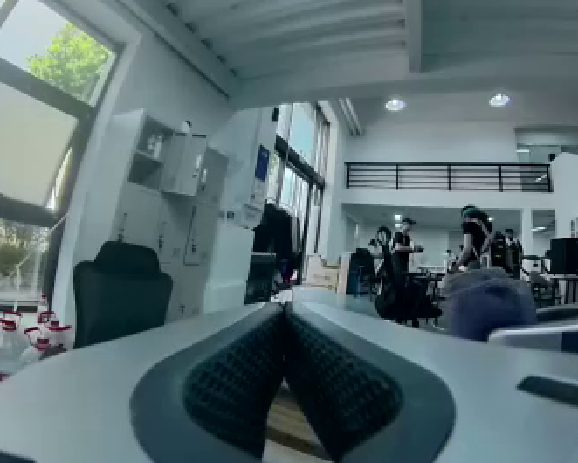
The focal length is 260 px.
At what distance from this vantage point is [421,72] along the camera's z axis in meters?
1.882

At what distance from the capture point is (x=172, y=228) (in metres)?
1.775

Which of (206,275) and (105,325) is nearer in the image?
(105,325)

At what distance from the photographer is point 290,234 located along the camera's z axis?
4.133m

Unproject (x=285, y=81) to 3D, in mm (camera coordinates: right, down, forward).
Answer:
(-33, -1556, 2461)

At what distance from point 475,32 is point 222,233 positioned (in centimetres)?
273.1

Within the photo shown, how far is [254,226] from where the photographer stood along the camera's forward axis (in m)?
3.687

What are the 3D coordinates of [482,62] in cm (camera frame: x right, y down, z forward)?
(169.8, -136.3, 167.0)

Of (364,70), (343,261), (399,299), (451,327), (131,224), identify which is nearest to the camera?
(451,327)

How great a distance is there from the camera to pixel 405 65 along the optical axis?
1928mm

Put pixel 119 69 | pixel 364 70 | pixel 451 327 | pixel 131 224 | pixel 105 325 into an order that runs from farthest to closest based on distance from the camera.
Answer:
1. pixel 364 70
2. pixel 119 69
3. pixel 131 224
4. pixel 105 325
5. pixel 451 327

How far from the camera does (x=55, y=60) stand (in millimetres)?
1317

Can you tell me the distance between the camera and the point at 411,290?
240.0 centimetres

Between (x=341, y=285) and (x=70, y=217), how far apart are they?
5291 mm

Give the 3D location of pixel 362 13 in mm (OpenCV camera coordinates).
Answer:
(586, -1645, 1558)

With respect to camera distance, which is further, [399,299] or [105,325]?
[399,299]

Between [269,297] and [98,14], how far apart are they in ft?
11.811

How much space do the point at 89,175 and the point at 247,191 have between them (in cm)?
204.3

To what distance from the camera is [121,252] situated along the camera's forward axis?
4.429 feet

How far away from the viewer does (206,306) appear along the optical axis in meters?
2.200

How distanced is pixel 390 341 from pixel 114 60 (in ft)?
8.707

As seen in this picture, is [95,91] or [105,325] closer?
[105,325]

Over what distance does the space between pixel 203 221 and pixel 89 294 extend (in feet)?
3.368
